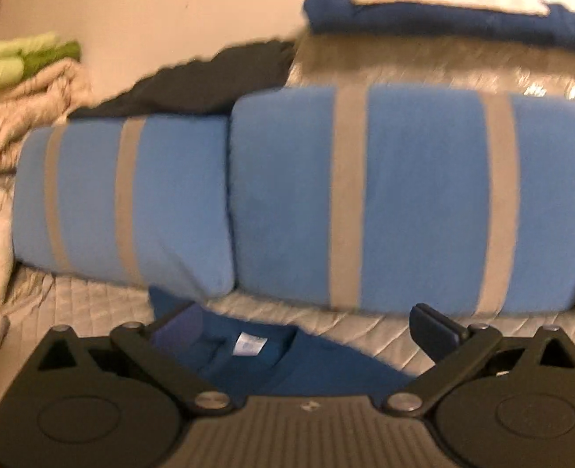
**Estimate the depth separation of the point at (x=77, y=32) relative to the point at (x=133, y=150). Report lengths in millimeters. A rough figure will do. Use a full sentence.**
Measured from the camera, the point at (x=77, y=32) sits behind the point at (x=133, y=150) by 243 millimeters.

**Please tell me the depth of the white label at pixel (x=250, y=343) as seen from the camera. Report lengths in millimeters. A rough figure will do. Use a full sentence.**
As far as I can tell, the white label at pixel (x=250, y=343) is 460 millimeters from the camera.

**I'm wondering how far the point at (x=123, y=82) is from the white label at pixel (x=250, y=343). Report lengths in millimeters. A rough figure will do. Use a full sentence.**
The 3D distance between the white label at pixel (x=250, y=343) and the point at (x=123, y=82) comes to 825 millimeters.

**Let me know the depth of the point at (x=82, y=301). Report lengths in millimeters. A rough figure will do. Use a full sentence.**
The point at (x=82, y=301) lies at roughly 593 millimeters from the camera.

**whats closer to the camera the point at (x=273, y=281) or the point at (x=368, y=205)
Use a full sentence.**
Of the two, the point at (x=273, y=281) and the point at (x=368, y=205), the one nearest the camera is the point at (x=368, y=205).

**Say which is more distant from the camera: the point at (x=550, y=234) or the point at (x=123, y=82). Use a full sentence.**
For the point at (x=550, y=234) versus the point at (x=123, y=82), the deeper object is the point at (x=123, y=82).

